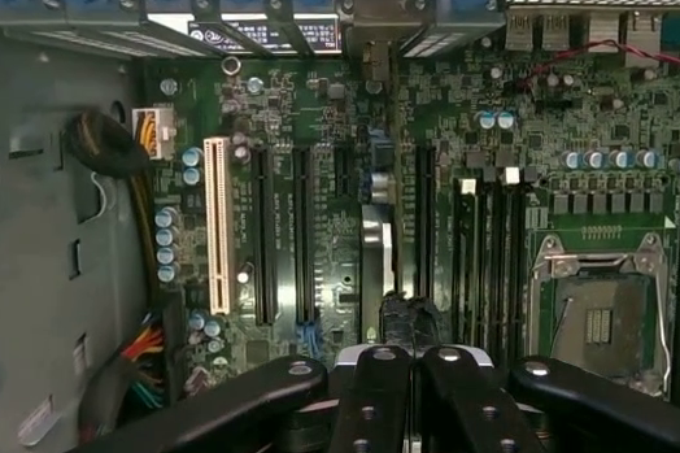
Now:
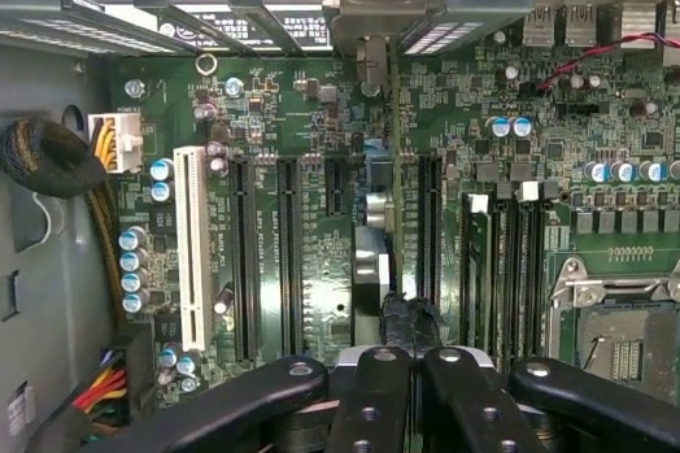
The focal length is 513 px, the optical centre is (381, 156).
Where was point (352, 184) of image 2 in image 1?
[357, 170]
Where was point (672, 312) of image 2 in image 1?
[638, 283]
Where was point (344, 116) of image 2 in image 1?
[351, 110]
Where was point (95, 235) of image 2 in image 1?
[134, 214]
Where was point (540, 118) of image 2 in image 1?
[521, 113]
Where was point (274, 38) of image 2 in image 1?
[292, 43]
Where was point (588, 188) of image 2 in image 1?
[564, 174]
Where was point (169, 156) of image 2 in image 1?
[199, 145]
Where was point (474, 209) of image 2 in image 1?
[464, 191]
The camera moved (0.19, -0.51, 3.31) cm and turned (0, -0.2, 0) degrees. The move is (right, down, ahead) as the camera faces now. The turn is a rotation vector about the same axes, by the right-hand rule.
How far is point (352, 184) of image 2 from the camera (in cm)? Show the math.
In image 1: (357, 170)
Lens distortion: small
Without the rotation = (357, 170) rotated by (0, 0.2, 0) degrees = (359, 170)
Disparity in y = 170 − 184 = -14 px
Pixels from centre = 170 − 156 = 14 px
Depth = (focal length × move down − pixels from centre × move ahead) / disparity = (513 × (-0.51) − 14 × 3.31) / (-14) = (-261.63 − 46.34) / (-14) = -307.97 / (-14) = 22.0 cm
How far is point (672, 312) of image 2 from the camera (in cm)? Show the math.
In image 1: (638, 283)
Lens distortion: small
Without the rotation = (638, 283) rotated by (0, 0.2, 0) degrees = (640, 283)
Disparity in x = 640 − 672 = -32 px
Pixels from centre = 640 − 381 = 259 px
Depth = (focal length × move right − pixels from centre × move ahead) / disparity = (513 × 0.19 − 259 × 3.31) / (-32) = (97.47 − 857.29) / (-32) = -759.82 / (-32) = 23.7 cm
